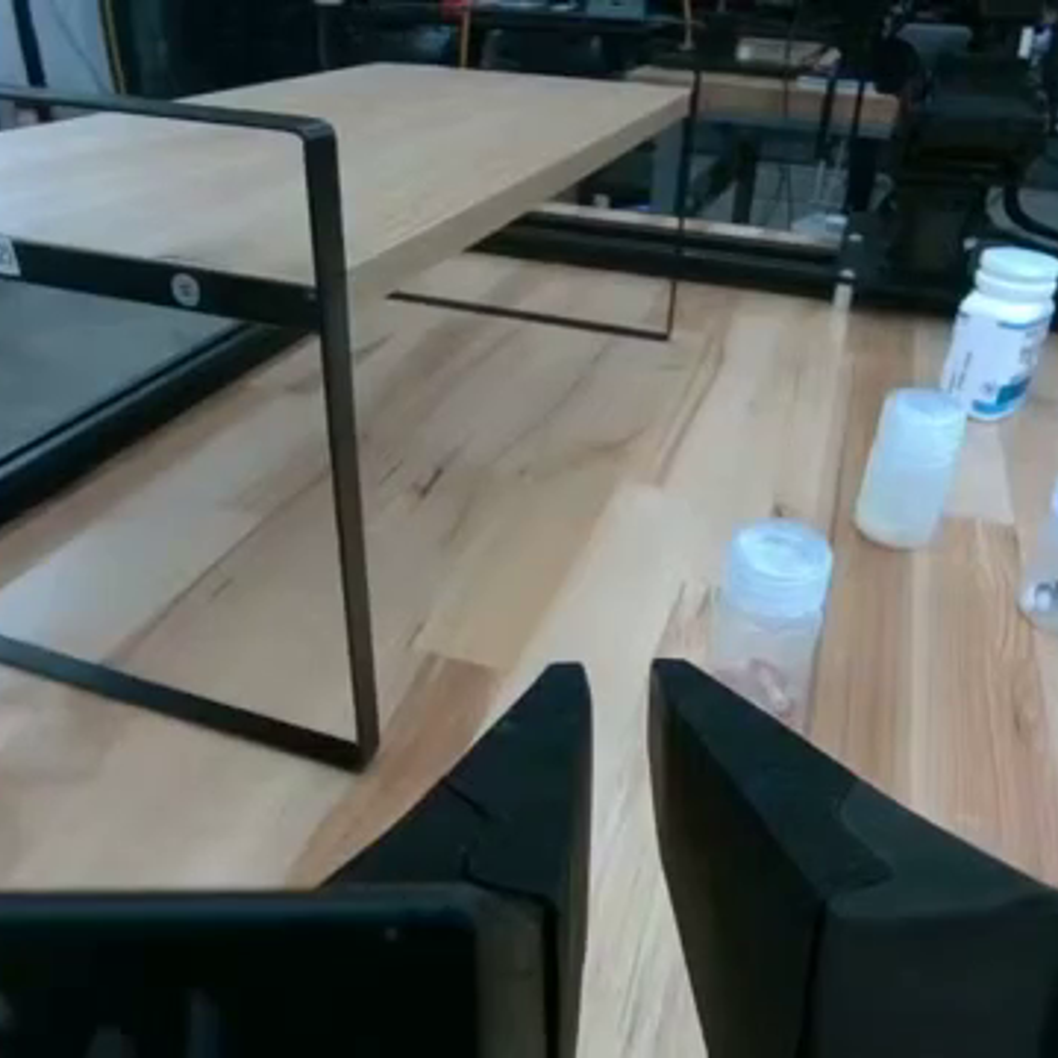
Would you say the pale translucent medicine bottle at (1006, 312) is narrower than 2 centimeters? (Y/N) N.
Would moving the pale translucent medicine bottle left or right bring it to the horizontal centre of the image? Left.
